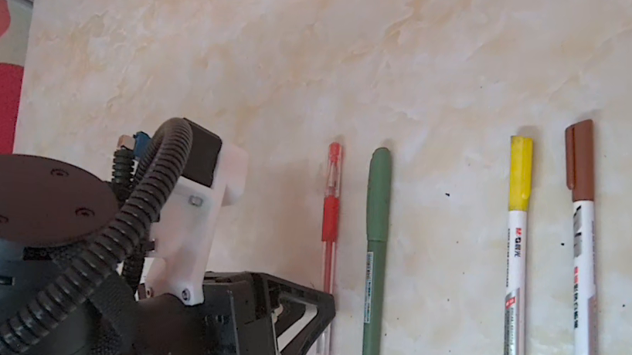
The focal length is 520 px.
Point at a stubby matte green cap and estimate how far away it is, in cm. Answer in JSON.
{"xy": [377, 210], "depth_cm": 33.8}
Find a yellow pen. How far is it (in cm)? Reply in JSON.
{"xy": [521, 146], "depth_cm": 29.1}
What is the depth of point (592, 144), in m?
0.28
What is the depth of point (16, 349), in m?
0.16
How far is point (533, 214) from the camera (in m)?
0.29
